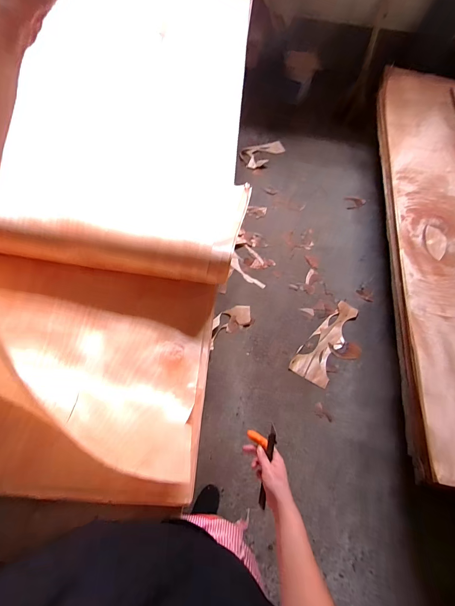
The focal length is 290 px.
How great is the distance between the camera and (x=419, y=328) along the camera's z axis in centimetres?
117.0

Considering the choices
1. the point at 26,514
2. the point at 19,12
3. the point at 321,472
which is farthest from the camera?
the point at 321,472

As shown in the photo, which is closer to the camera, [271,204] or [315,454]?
[315,454]

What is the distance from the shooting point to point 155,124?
1.041 m

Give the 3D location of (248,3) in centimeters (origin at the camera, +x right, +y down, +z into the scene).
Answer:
(11.6, -159.9, 161.7)

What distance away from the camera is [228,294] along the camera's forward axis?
169.2cm

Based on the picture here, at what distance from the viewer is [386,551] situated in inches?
41.99

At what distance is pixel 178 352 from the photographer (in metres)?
0.725

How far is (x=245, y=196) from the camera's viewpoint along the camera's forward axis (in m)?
0.909

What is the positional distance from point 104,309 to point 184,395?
299 millimetres

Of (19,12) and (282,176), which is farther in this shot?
(282,176)

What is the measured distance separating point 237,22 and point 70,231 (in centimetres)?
154.0

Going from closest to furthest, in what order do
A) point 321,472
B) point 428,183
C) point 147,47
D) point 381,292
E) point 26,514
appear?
1. point 26,514
2. point 321,472
3. point 147,47
4. point 428,183
5. point 381,292

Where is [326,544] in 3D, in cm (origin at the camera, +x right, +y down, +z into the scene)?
(39.3, 96.7, 110.2)

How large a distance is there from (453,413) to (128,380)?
3.469 feet

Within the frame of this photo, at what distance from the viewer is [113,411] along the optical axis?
0.612m

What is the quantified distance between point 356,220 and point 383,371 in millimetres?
1219

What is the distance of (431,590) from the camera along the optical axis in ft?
3.140

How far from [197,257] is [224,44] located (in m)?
1.345

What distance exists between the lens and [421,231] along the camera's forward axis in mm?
1465

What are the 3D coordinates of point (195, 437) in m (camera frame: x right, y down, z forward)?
(-0.072, 0.304, 0.641)

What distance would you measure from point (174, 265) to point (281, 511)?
22.09 inches

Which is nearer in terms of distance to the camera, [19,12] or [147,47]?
[19,12]
